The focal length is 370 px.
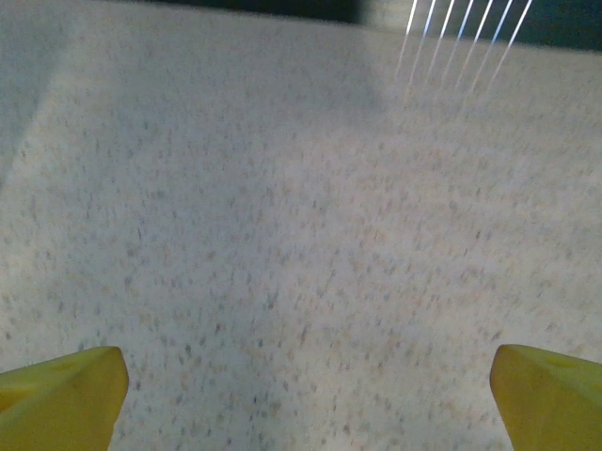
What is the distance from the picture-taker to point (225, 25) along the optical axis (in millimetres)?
390

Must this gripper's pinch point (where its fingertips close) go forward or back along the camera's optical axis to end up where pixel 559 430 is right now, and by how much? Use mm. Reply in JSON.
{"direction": "back", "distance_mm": 23}

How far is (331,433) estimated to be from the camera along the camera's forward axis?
0.491 feet

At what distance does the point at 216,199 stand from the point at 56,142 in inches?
5.02

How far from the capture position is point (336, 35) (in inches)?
15.46

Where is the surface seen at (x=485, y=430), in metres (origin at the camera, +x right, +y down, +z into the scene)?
(0.077, 0.085, 0.154)

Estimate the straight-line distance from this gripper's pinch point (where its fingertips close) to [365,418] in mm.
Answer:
80

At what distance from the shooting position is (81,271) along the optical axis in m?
0.191

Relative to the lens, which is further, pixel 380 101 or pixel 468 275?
pixel 380 101

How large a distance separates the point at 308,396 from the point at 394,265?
0.280ft

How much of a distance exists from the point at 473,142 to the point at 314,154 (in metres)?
0.126

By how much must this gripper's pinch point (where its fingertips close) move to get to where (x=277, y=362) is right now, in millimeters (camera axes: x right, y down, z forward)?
(-13, 26, 74)

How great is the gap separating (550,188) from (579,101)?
0.474ft

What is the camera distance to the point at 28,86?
295 millimetres

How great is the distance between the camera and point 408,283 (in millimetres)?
198

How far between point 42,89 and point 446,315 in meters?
0.340

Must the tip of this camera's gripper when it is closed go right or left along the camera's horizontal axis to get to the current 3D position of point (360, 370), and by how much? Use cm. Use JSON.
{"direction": "right", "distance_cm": 2.5}

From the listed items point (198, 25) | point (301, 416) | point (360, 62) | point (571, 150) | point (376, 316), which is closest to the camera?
point (301, 416)

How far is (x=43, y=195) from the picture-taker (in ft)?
0.726

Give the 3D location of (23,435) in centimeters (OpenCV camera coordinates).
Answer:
(-4.7, 3.5, 6.2)

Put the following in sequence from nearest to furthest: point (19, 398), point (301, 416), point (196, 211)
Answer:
point (19, 398) < point (301, 416) < point (196, 211)

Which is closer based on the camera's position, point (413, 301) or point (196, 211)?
point (413, 301)

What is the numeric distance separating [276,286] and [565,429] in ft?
0.456

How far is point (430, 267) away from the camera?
8.09 inches

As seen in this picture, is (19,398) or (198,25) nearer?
(19,398)

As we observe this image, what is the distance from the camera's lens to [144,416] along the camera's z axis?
14.9 centimetres

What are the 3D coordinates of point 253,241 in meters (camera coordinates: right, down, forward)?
(-0.028, 0.007, 0.210)
